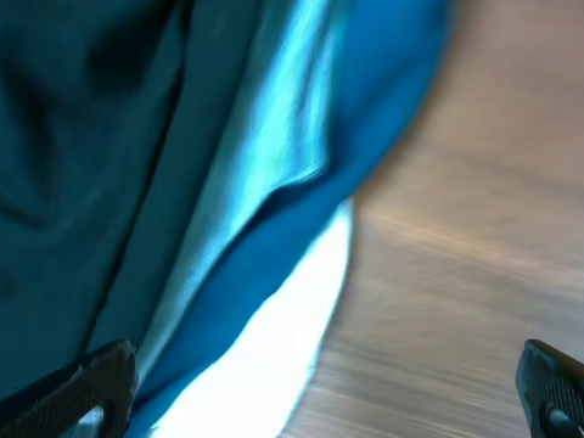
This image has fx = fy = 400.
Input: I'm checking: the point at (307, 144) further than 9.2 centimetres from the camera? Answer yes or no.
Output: Yes.
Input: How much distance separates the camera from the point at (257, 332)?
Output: That's 20 centimetres.
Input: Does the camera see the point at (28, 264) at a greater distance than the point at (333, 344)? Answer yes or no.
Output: No.
